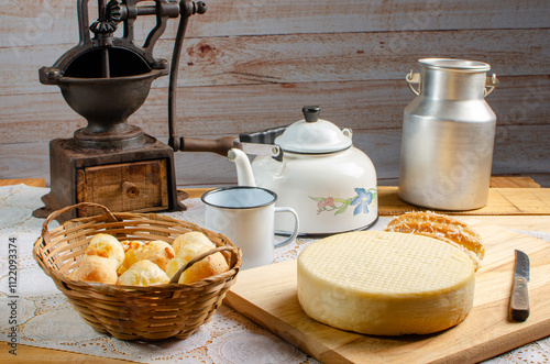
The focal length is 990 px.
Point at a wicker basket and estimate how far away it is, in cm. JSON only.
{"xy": [132, 299], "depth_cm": 99.0}
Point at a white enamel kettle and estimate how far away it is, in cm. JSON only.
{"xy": [316, 177], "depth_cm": 130.0}
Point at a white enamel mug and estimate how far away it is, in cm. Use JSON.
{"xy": [246, 221], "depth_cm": 119.4}
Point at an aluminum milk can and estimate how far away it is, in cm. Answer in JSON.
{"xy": [448, 135], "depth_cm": 141.3}
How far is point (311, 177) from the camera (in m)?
1.300
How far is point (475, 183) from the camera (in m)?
1.442
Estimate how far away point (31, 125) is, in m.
1.822
